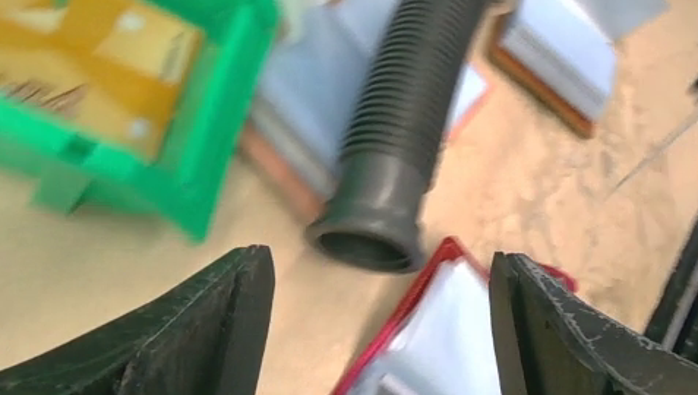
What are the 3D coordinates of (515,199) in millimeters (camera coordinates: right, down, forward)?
(106, 1, 393)

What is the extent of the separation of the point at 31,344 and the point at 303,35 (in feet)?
0.57

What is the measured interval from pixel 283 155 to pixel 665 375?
248 mm

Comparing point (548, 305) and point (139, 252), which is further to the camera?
point (139, 252)

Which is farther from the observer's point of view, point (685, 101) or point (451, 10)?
point (685, 101)

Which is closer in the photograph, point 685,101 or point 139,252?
point 139,252

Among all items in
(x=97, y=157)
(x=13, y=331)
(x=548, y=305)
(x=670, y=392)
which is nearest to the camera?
(x=670, y=392)

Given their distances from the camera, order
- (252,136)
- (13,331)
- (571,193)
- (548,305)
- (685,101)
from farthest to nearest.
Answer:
(685,101) → (571,193) → (252,136) → (13,331) → (548,305)

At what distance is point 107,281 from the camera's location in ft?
0.89

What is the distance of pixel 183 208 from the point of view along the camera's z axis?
0.24 meters

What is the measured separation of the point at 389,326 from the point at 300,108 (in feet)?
0.38

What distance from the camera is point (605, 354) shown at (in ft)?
0.27

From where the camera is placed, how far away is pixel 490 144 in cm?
39.4

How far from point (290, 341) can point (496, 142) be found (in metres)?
0.18

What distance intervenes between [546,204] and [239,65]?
229 mm

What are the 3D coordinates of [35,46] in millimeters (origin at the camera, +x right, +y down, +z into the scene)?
(-129, -63, 270)

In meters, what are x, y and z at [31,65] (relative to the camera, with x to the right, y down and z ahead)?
(-0.129, -0.055, 0.268)

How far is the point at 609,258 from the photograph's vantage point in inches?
16.73

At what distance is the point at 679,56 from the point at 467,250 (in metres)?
0.33

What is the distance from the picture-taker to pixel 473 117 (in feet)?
1.28

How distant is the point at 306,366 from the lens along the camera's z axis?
11.93 inches

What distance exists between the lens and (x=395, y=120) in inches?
11.05

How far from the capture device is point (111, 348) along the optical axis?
94mm
